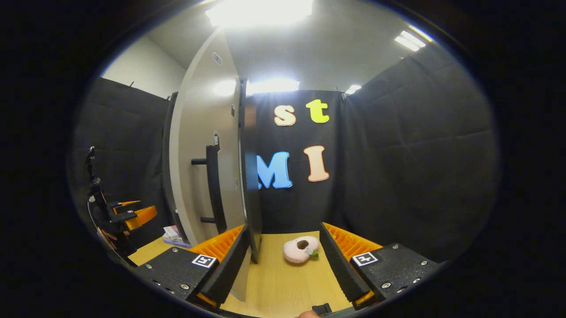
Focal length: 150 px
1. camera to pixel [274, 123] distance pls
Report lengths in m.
Roughly 1.030 metres.
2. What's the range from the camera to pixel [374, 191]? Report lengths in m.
0.669 metres.
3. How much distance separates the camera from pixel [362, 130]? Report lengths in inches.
Pixel [362, 130] sits about 31.0 inches away.
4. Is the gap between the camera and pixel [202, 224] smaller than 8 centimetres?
No
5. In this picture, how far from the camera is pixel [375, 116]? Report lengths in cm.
The depth is 66.8 centimetres.
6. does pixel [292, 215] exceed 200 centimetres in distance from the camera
No
